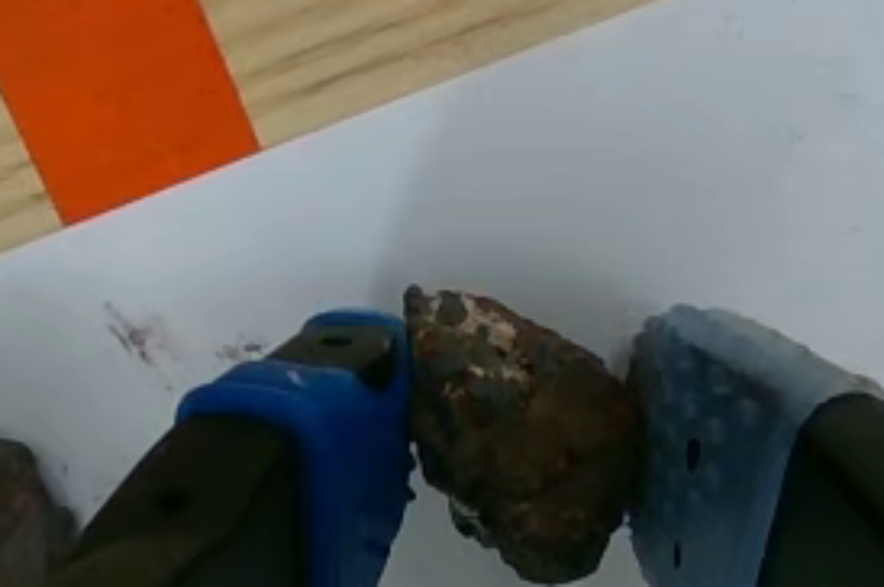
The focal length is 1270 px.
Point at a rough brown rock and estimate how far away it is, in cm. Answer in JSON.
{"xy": [521, 417], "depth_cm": 12.3}
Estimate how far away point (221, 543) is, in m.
0.096
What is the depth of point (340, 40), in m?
0.111
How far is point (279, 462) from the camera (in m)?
0.106
